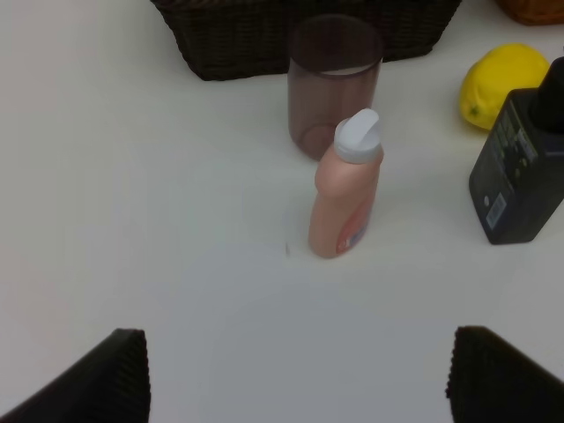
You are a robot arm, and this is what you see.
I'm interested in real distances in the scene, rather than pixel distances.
Operator: Distance, the spot at x=20, y=182 to the spot at x=521, y=190?
Robot: around 332 millimeters
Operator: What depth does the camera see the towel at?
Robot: I don't see the towel anywhere in the frame.
Operator: Can you see whether the spot at x=382, y=282 or the spot at x=137, y=95 is farther from the camera?
Robot: the spot at x=137, y=95
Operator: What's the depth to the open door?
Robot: I can't spot any open door.
Operator: Where in the image do you see the pink bottle, and how far from the camera (in millimeters)?
Robot: x=345, y=189, 303 millimeters
Operator: Locate the cup and estimate the distance from the camera (millimeters).
Robot: x=333, y=84, 337 millimeters
